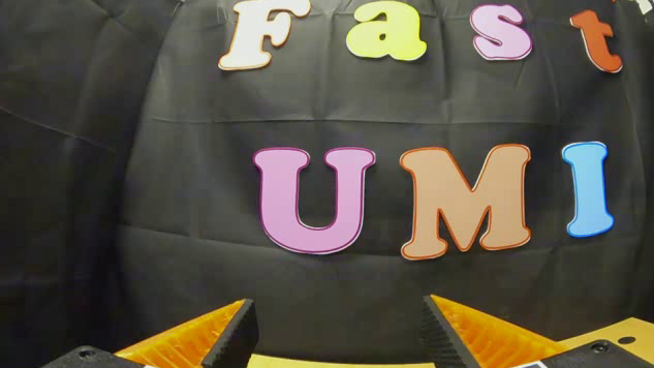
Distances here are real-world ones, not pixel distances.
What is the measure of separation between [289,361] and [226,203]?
0.49 meters

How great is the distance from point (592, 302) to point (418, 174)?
25.39 inches

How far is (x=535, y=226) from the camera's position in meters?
0.67

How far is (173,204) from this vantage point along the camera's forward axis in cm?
84.2

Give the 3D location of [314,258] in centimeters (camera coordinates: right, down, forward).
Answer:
(-3.0, 20.1, 75.4)

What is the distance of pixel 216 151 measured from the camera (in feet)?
2.82

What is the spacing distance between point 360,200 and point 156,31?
0.95m

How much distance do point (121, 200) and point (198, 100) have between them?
0.42m

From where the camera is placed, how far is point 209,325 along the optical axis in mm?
125

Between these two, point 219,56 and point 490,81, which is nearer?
point 490,81

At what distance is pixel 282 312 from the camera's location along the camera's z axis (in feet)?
2.44

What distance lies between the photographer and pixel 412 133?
2.493 feet

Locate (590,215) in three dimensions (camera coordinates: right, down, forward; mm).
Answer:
(661, 119, 632)

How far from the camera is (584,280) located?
0.62m

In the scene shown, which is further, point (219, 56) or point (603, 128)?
point (219, 56)

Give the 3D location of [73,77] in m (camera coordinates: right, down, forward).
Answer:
(-0.630, -0.268, 0.585)

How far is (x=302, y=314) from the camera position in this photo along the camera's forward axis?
737mm

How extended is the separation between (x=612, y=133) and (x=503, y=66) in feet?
1.28

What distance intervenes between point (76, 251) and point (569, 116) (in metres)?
1.33

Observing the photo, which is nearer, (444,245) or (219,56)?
(444,245)

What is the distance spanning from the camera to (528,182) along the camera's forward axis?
2.240 feet
